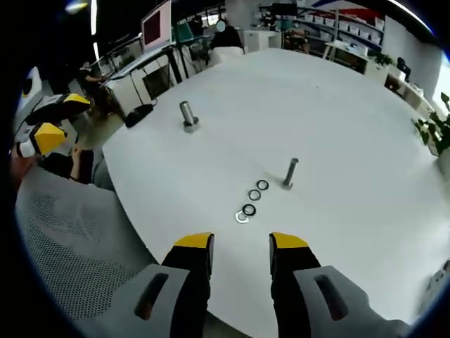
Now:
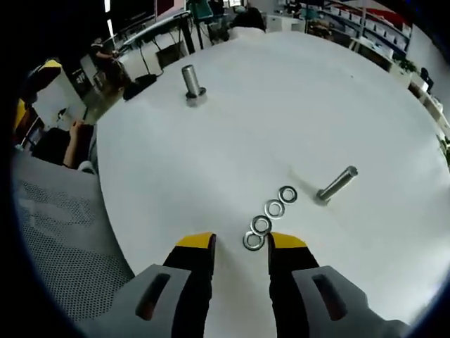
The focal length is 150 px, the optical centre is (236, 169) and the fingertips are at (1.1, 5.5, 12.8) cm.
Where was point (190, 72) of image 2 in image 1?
[186, 107]
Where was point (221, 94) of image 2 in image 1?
[210, 120]
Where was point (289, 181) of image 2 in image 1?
[263, 176]
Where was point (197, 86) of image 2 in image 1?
[192, 117]
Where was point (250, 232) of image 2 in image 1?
[240, 213]
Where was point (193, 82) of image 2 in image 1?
[188, 114]
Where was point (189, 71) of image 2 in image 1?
[185, 106]
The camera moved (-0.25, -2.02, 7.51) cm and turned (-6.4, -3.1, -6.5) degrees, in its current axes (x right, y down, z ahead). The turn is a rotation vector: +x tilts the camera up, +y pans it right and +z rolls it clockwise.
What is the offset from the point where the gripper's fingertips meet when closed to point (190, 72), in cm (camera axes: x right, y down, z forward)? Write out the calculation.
Same point in image 1: (186, 107)
Lens distortion: too large to triangulate
Depth ≈ 17.7 cm
Right of the camera ≈ -6.7 cm
Down from the camera ≈ -14.0 cm
From the fingertips = (right, down, depth) - fingertips = (-6.7, -14.0, 17.7) - (1.1, 5.5, 12.8) = (-7.8, -19.5, 4.9) cm
Between the fingers? no
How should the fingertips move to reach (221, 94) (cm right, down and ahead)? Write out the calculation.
Same point in image 1: (210, 120)
Lens distortion: small
Corrected for the turn = (210, 120) rotated by (6.4, 3.1, 6.5) degrees = (224, 99)
Shift in y = 99 - 94 = 5 px, too small to triangulate
Depth ≈ 23.0 cm
Right of the camera ≈ -2.4 cm
Down from the camera ≈ -12.7 cm
From the fingertips = (right, down, depth) - fingertips = (-2.4, -12.7, 23.0) - (1.1, 5.5, 12.8) = (-3.5, -18.2, 10.2) cm
Between the fingers? no
